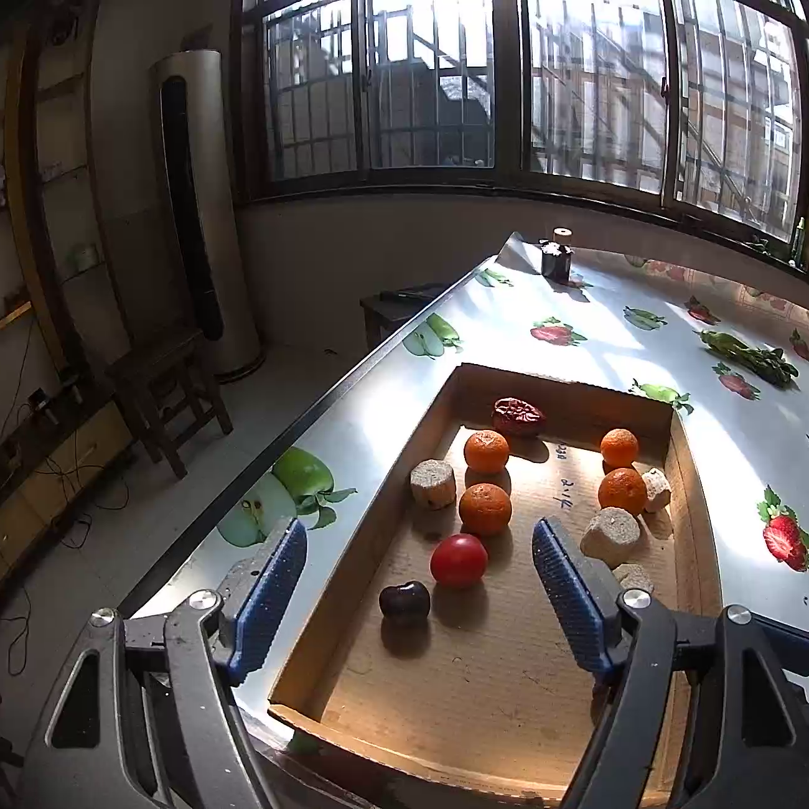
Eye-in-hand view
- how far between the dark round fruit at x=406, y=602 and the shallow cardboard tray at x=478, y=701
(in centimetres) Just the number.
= 7
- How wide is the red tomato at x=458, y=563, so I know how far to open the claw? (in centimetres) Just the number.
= 3
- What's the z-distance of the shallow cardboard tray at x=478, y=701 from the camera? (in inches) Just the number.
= 6
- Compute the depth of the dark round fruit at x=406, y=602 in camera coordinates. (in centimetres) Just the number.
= 18
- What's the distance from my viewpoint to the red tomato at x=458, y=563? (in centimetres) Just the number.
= 20
